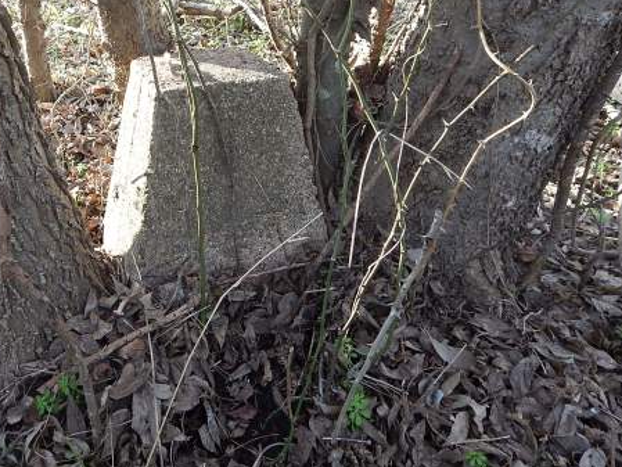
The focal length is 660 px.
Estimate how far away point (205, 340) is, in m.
1.039
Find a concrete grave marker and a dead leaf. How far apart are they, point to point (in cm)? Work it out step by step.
Concrete grave marker: pixel (229, 171), depth ~ 108.6 cm
Dead leaf: pixel (453, 354), depth ~ 105.1 cm
Difference in the image plane ~ 46.4 cm
Depth difference = 108.6 - 105.1 = 3.5 cm
Distance = sqrt(difference in the image plane**2 + depth difference**2) = sqrt(46.4**2 + 3.5**2) = 46.5 cm
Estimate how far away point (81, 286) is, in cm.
105.5
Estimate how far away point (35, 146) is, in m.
0.935
